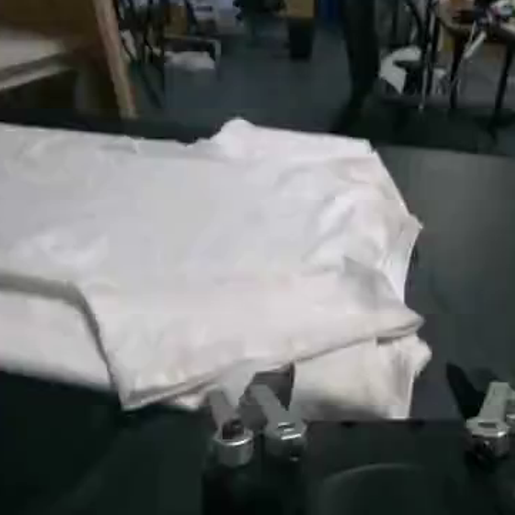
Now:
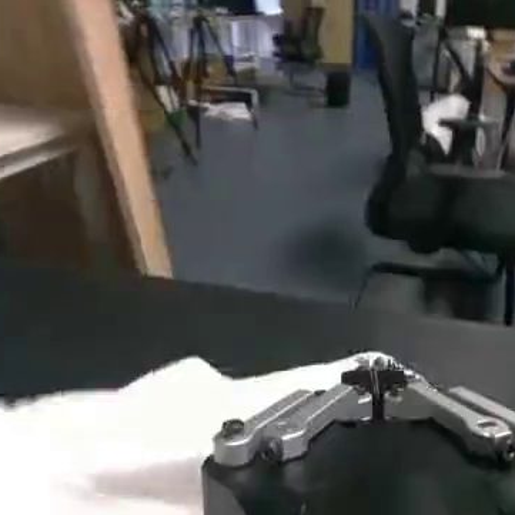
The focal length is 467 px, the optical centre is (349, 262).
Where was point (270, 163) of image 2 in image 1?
[236, 109]
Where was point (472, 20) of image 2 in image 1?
out of view
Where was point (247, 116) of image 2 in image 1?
[210, 65]
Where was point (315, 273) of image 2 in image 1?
hidden
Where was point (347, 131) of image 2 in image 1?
[310, 82]
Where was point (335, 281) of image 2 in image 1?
hidden
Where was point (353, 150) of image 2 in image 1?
[316, 99]
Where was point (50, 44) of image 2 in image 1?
out of view
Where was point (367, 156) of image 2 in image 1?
[329, 105]
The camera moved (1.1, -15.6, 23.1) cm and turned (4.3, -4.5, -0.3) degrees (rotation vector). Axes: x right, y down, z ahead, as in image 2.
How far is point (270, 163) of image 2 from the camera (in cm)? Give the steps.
In image 1: (236, 109)
Lens distortion: small
Corrected for the turn = (236, 109) rotated by (-4.3, 4.5, 0.3) degrees = (277, 149)
Disparity in y = 149 - 163 = -14 px
Pixels from centre = 149 - 262 = -113 px
Depth = (focal length * move down - pixels from centre * move ahead) / disparity = (467 * (-15.6) - (-113) * 23.1) / (-14) = (-7285.2 - (-2610.3)) / (-14) = -4674.9 / (-14) = 333.9 cm
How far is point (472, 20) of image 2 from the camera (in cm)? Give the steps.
In image 1: out of view, so can't triangulate
Depth ≈ 192.8 cm
